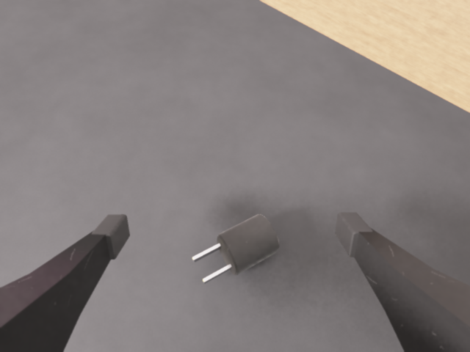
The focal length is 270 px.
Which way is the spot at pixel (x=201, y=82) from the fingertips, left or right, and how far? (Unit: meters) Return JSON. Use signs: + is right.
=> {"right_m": -0.027}
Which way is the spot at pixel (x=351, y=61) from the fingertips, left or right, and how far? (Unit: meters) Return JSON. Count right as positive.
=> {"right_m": 0.119}
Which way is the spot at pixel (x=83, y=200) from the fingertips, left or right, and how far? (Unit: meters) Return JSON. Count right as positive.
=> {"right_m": -0.096}
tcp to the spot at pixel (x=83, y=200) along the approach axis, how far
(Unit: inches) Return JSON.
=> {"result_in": 1.9}
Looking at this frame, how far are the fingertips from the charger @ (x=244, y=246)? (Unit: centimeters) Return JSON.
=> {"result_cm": 2.0}
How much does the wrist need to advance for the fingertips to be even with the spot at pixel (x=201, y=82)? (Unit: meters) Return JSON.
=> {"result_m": 0.143}
